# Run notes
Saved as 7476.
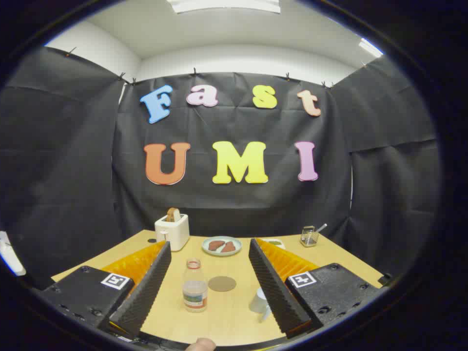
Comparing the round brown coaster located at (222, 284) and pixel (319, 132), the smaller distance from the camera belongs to the round brown coaster located at (222, 284).
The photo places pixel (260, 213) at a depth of 98 cm.
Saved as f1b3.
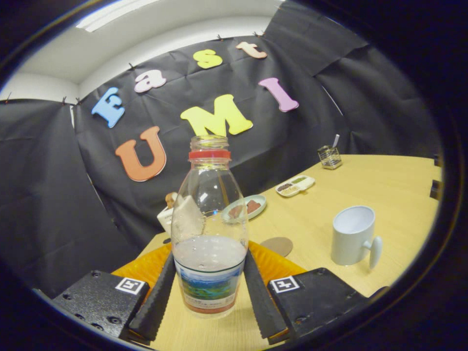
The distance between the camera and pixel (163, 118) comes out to 83 cm.
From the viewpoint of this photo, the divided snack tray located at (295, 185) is 67 cm away.
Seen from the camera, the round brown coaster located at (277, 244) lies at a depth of 33 cm.
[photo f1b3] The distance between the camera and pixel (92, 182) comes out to 72 cm.
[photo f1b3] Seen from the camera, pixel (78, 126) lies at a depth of 70 cm.
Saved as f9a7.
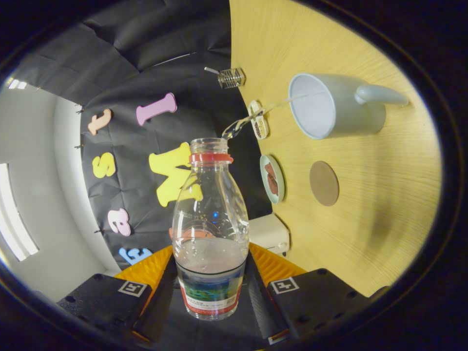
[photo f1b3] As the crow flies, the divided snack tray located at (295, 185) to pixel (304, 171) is 26 cm.
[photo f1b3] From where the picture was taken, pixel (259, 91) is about 88 cm away.
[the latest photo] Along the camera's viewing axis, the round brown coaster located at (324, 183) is 27 cm out.
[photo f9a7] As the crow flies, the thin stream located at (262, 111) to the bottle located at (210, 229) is 53 cm.
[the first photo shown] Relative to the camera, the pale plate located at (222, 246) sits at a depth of 71 cm.
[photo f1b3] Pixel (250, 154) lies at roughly 87 cm from the camera.
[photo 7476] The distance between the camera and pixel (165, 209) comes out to 94 cm.
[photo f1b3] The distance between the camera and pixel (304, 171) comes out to 87 cm.
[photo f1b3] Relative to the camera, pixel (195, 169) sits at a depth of 11 cm.
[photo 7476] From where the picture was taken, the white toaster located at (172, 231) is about 64 cm away.
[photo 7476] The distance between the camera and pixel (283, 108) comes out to 107 cm.
